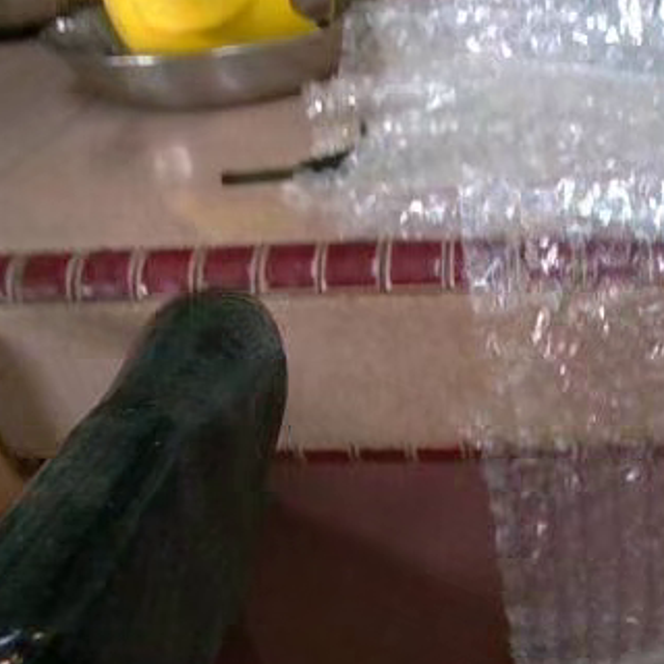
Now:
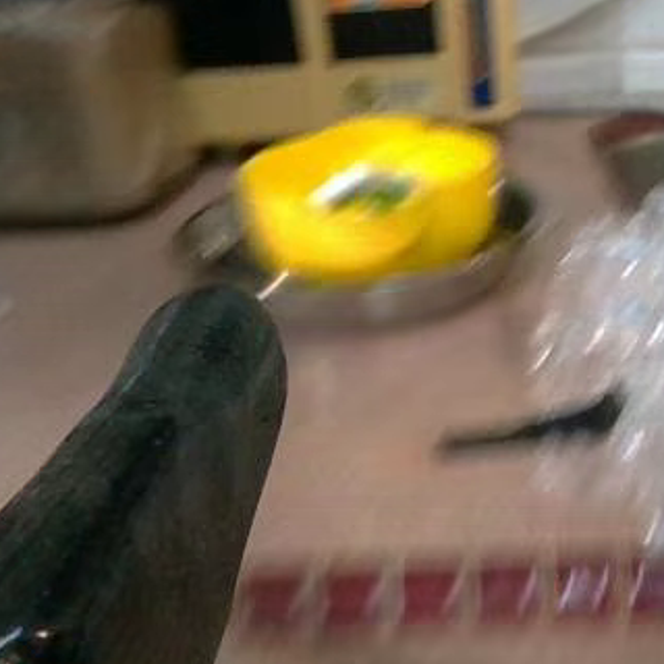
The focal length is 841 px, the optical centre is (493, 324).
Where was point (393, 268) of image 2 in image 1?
[223, 40]
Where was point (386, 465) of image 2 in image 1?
[171, 194]
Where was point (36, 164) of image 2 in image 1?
out of view
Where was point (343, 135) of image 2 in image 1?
out of view
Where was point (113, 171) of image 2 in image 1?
out of view
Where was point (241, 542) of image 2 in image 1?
on the gripper
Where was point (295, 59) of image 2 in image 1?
out of view
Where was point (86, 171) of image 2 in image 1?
out of view
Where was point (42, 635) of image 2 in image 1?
on the gripper
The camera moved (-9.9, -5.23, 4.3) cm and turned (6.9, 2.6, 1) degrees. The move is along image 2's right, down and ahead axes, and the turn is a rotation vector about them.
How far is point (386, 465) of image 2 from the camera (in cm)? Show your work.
Same point in image 1: (171, 194)
Lens distortion: small
Without the rotation = (171, 194) rotated by (-6.9, -2.6, -1) degrees = (129, 301)
Shift in x = 129 − 386 = -257 px
Pixels from centre = 129 − 493 = -364 px
Depth = (focal length × move right − pixels from centre × move ahead) / shift = (841 × (-9.9) − (-364) × 4.3) / (-257) = (-8325.9 − (-1565.2)) / (-257) = -6760.7 / (-257) = 26.3 cm
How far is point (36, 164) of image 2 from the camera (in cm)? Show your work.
Same point in image 1: out of view, so can't triangulate
Depth ≈ 44.5 cm
